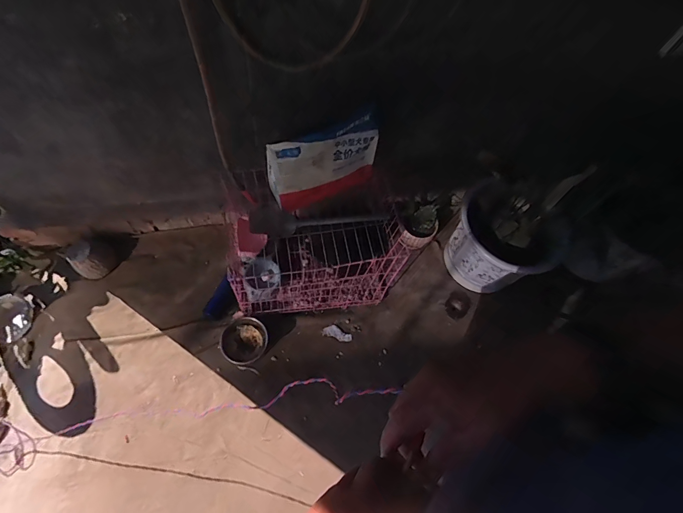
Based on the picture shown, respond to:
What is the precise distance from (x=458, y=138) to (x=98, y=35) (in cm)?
94.1

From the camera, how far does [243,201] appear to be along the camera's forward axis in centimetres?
130.4

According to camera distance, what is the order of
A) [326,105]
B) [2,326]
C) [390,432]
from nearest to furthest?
[390,432]
[326,105]
[2,326]

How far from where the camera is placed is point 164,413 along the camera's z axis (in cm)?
121.4

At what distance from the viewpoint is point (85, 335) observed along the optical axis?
1313 millimetres

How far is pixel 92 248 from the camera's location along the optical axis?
4.344 feet

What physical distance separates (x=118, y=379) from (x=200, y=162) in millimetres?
773

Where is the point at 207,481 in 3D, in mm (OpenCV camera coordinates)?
(-410, 687, 1147)

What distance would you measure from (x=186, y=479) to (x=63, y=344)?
0.648m

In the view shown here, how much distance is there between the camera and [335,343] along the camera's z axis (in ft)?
4.439

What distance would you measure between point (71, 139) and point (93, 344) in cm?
68.9

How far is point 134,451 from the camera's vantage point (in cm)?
116.6

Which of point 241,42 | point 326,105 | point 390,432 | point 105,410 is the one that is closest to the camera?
point 390,432

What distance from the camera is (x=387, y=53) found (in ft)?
3.232

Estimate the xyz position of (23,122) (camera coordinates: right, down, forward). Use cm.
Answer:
(-82.3, -34.6, 97.3)

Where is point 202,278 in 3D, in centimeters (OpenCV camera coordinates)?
(-53.1, 8.6, 143.2)

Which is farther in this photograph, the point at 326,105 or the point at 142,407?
the point at 142,407

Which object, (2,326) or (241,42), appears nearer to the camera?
(241,42)

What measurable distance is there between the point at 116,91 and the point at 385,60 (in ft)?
2.267

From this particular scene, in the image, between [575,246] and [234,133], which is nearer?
[234,133]

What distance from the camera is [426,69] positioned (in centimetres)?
102.0

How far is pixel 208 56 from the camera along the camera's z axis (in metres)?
0.842

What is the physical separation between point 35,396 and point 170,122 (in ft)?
3.435
